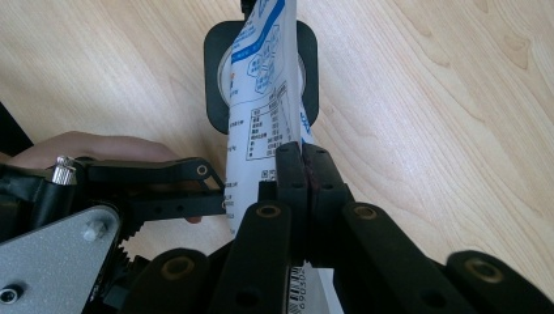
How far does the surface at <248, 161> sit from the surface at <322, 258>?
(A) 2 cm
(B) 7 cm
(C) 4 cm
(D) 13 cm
B
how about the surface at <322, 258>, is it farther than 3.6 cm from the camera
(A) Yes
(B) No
A
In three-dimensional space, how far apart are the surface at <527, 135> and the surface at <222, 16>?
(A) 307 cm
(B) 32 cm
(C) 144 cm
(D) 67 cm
B
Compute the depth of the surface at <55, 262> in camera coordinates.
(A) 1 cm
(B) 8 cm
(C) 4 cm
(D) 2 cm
B
